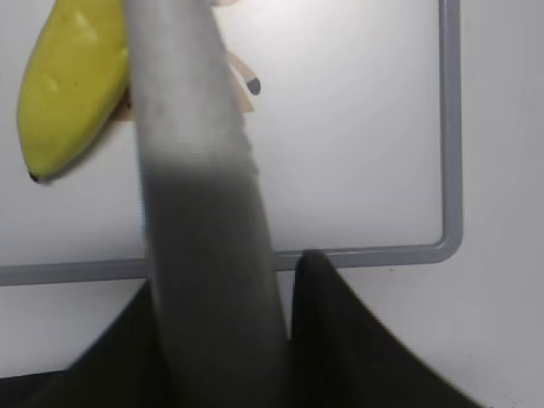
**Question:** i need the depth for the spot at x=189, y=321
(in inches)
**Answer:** 3.3 inches

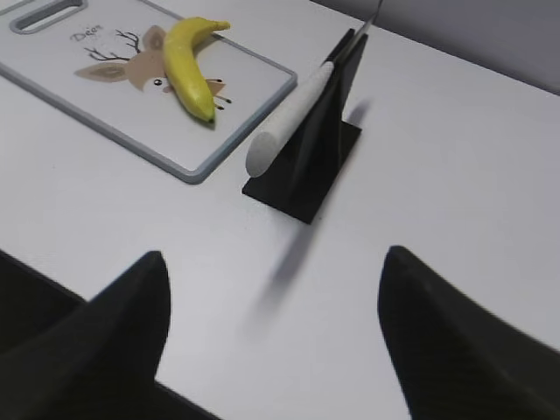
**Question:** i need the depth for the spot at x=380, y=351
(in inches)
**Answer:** 13.9 inches

